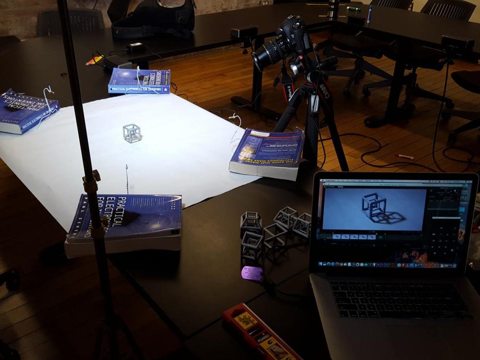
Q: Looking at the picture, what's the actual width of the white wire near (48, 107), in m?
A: approximately 0.03 metres
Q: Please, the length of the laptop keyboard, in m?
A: approximately 0.26 metres
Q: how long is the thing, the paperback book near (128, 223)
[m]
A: approximately 0.26 metres
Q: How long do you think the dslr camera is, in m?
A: approximately 0.20 metres
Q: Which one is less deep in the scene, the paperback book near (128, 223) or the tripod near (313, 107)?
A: the paperback book
